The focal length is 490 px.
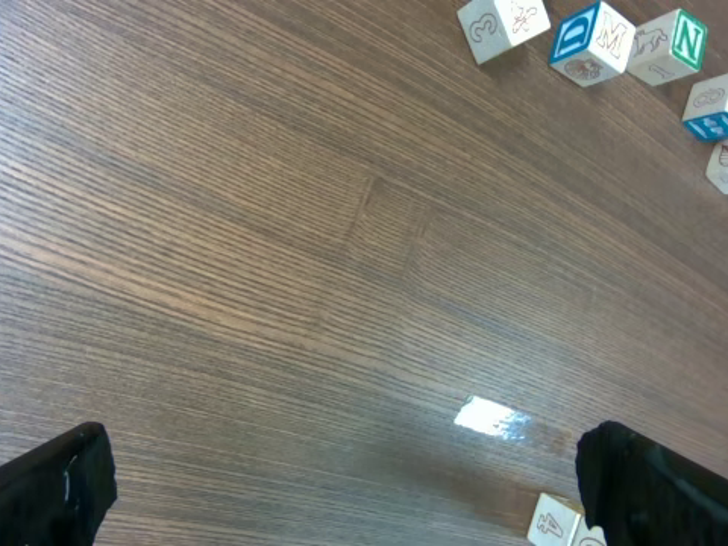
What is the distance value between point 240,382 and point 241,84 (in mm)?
136

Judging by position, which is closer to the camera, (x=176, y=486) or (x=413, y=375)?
(x=176, y=486)

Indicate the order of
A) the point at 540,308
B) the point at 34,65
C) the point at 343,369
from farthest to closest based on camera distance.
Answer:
the point at 540,308 > the point at 343,369 > the point at 34,65

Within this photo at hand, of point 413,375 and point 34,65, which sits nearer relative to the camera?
point 34,65

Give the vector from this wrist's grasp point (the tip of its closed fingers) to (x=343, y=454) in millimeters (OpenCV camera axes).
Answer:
(-8, 58, 154)

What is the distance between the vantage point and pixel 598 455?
0.092 metres

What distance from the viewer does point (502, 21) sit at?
24.5 centimetres

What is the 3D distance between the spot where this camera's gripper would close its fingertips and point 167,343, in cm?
14.3

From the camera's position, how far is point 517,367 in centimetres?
29.5

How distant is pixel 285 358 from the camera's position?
23.4cm

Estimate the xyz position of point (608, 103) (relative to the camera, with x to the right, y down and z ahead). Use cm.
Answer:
(15.7, -10.9, 31.7)

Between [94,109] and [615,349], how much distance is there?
0.329 metres

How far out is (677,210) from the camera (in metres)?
0.350

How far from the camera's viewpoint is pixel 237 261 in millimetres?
223

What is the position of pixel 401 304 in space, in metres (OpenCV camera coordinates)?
(0.019, 0.016, 0.260)

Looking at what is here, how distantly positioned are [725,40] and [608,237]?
7.43 inches

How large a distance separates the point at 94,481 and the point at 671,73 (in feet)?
1.217

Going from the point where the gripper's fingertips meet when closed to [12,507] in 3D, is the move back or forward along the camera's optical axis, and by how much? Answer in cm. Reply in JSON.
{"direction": "back", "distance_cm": 2.7}

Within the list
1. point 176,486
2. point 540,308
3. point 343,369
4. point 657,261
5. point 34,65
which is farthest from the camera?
point 657,261

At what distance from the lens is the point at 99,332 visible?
20.0 centimetres

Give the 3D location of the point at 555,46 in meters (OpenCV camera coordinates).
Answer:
(0.113, -0.134, 0.291)

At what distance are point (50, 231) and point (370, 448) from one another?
0.587 feet

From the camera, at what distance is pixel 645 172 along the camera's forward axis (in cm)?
33.4

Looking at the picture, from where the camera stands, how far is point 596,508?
0.092 meters

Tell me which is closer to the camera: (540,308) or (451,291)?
(451,291)

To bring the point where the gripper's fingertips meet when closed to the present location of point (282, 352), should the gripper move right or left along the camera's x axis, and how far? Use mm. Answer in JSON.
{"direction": "left", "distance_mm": 36}

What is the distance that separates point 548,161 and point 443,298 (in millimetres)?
109
